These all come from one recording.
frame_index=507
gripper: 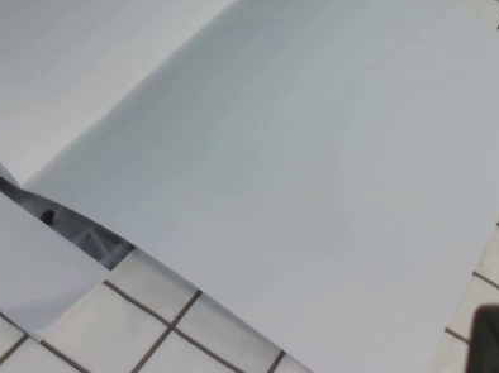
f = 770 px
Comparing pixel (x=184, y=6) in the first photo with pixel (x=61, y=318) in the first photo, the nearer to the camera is pixel (x=61, y=318) in the first photo.
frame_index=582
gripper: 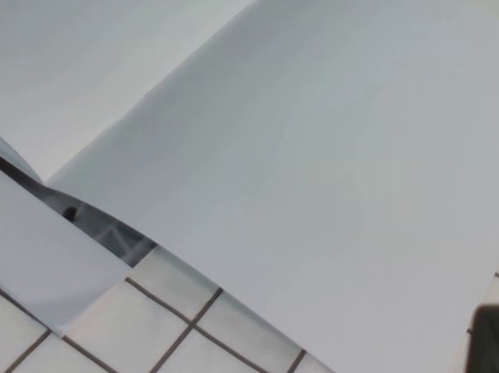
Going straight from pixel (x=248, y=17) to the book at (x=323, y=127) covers 11 cm.
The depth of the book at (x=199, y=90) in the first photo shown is 45 cm.
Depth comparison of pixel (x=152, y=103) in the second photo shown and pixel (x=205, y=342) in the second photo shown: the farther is pixel (x=152, y=103) in the second photo shown.
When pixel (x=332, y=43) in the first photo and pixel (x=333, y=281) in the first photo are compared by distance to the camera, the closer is pixel (x=333, y=281) in the first photo.
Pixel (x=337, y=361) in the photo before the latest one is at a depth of 35 cm.
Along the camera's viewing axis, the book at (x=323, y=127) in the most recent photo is 44 cm out.
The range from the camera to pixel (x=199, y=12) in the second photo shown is 49 cm.
